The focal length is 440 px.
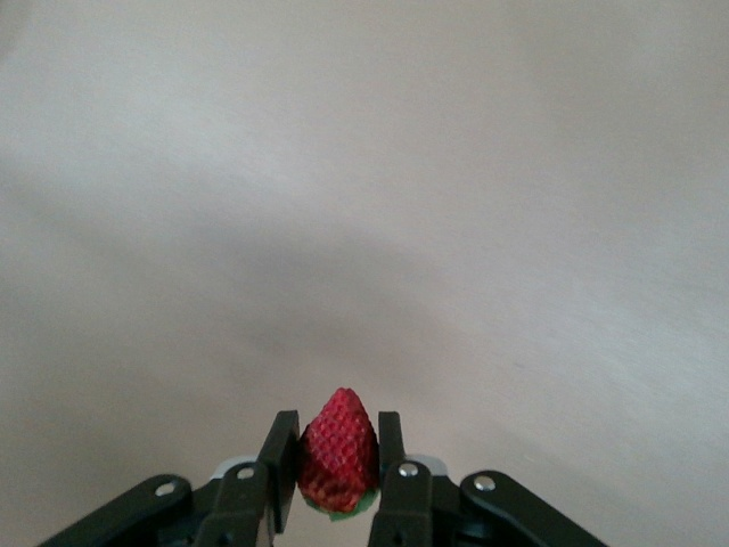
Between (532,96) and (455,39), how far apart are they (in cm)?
6.4

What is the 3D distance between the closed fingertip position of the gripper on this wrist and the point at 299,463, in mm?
24

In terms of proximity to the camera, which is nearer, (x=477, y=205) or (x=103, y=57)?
(x=477, y=205)

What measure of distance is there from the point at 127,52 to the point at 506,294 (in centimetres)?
33.3

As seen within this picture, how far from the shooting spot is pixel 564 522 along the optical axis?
0.094m

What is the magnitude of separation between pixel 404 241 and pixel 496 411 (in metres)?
0.124

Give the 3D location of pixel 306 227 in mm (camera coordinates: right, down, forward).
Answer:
(-42, -33, 305)

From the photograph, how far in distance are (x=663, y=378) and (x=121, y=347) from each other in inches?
14.55

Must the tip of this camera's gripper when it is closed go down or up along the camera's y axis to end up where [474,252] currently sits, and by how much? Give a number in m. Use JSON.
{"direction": "up", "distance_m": 0.074}

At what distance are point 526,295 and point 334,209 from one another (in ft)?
0.454

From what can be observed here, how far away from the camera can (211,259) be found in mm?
318

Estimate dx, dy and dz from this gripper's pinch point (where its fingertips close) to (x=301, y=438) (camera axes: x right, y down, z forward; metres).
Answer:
(-0.012, -0.005, -0.015)

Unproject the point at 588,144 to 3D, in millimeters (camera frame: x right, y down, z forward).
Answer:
(138, -82, 273)

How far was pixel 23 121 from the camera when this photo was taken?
35.1 cm

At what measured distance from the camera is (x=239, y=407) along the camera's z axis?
12.28 inches

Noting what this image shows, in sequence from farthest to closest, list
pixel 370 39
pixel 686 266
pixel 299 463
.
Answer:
1. pixel 370 39
2. pixel 686 266
3. pixel 299 463

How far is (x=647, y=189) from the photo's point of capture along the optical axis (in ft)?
0.873

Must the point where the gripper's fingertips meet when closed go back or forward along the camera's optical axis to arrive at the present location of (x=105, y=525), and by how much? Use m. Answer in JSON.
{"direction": "back", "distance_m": 0.068}

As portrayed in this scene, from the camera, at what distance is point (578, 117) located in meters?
0.274

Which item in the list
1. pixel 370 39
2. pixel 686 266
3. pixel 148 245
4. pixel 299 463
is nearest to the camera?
pixel 299 463

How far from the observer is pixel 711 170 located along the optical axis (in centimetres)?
26.0

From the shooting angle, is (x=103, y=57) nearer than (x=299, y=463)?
No

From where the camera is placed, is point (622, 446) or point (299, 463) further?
point (622, 446)

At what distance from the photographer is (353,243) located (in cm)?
29.9

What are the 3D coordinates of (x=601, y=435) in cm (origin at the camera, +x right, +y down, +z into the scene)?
(14.4, 9.9, 26.8)

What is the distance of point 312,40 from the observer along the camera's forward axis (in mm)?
307

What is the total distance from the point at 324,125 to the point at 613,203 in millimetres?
194
